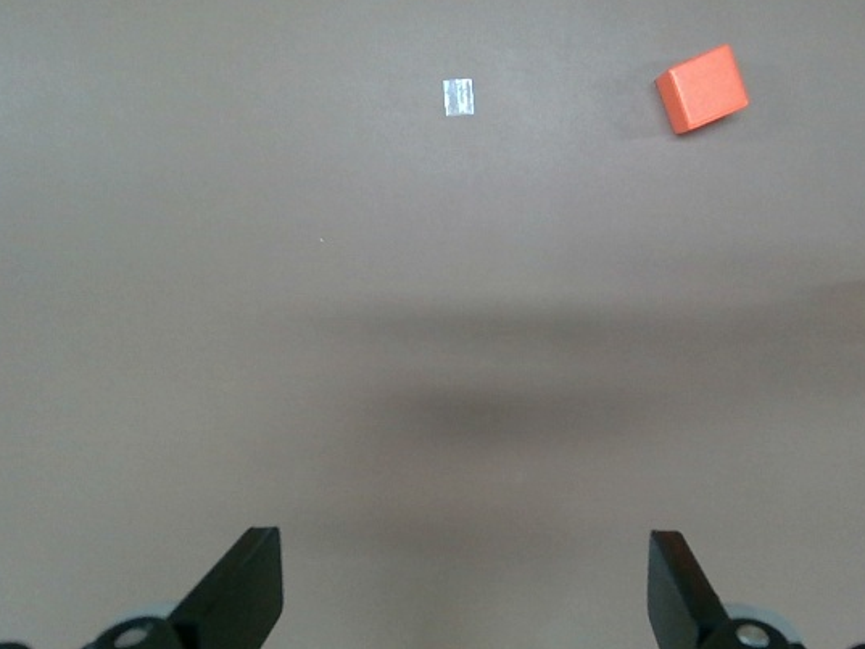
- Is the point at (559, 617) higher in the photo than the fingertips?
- no
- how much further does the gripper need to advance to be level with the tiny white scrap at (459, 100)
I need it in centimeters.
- ~38.7 cm
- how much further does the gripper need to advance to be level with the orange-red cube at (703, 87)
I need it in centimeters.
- ~32.9 cm
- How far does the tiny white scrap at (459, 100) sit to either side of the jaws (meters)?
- left by 0.030 m
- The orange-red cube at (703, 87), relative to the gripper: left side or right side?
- right
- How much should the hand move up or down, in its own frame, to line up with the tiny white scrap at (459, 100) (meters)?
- up by 0.206 m
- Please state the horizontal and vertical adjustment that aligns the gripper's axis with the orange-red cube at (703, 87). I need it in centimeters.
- right by 16.0 cm; up by 20.2 cm
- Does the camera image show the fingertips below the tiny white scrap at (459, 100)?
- yes
